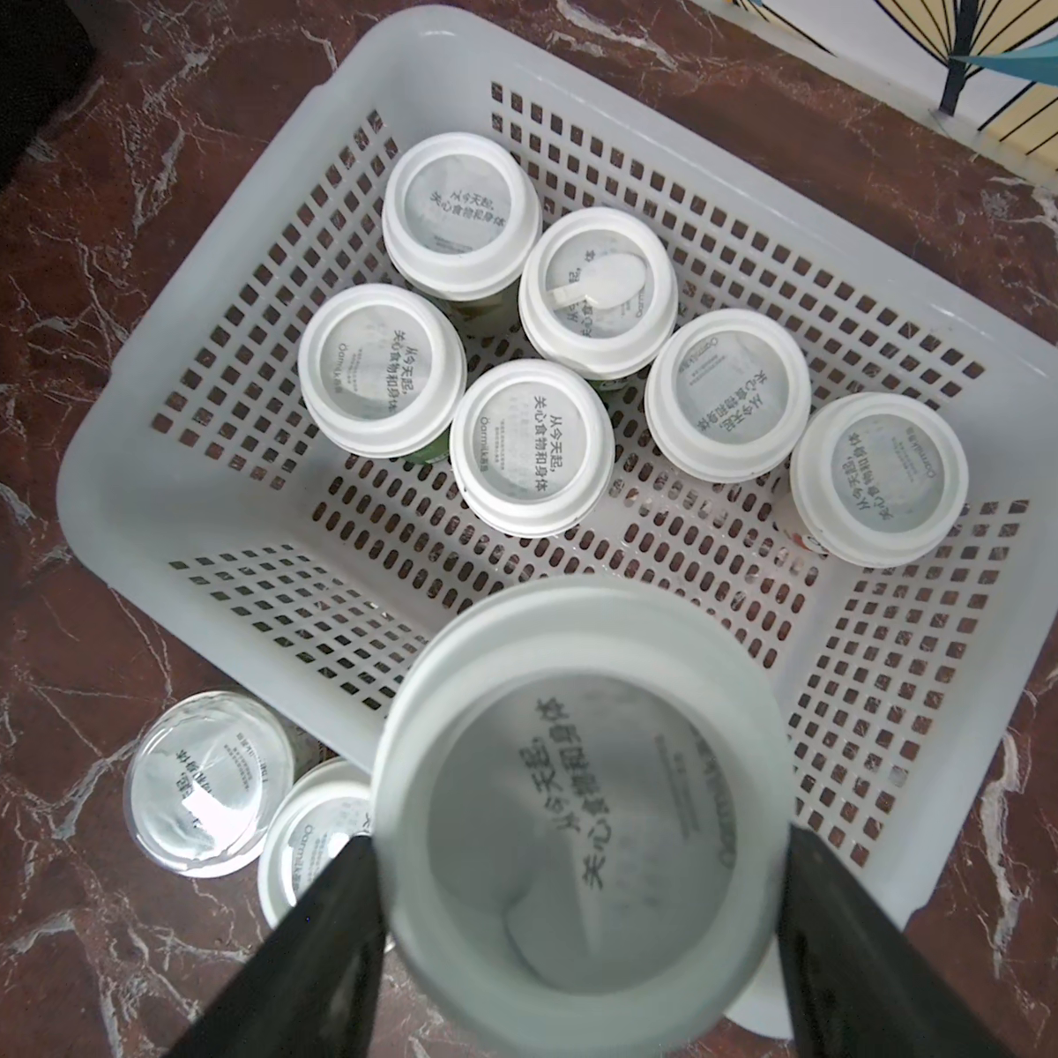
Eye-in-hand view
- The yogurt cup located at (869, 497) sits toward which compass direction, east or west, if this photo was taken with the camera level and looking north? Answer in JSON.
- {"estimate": "east"}
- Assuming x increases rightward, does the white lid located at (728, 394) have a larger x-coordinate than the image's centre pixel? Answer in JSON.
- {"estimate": "yes"}
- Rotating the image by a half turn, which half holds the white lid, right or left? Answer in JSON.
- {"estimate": "left"}
